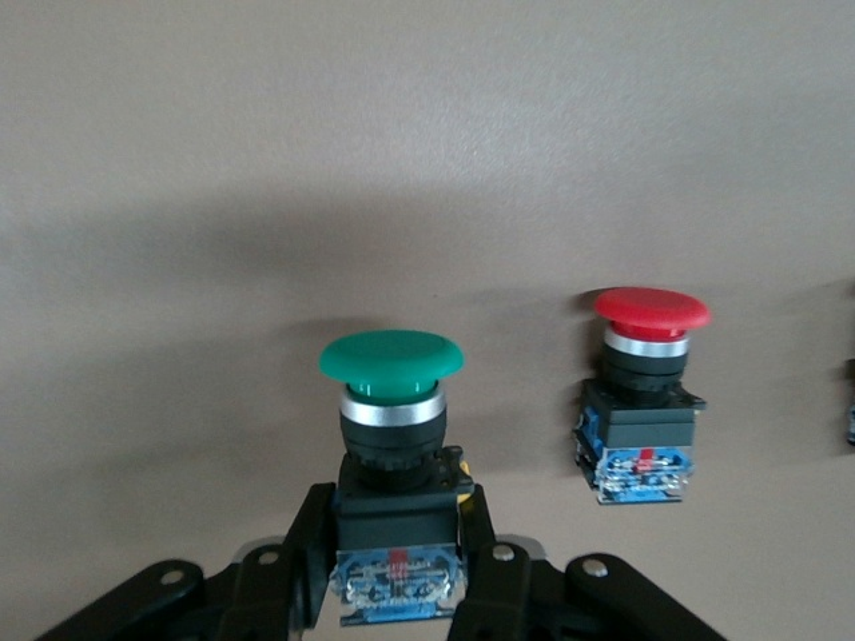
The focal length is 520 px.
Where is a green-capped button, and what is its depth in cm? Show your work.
Position in the image: (388, 366)
Opposite edges: (319, 367), (461, 367)
Apparent size = 461 - 319 = 142 px
Actual size ≈ 3.7 cm
Distance from the camera = focal length * actual size / apparent size = 520 * 3.7 / 142 = 13.5 cm
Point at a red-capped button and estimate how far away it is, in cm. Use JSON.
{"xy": [651, 314], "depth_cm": 17.1}
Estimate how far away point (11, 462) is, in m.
0.20
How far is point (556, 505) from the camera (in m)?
0.22
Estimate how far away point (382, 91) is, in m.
0.17
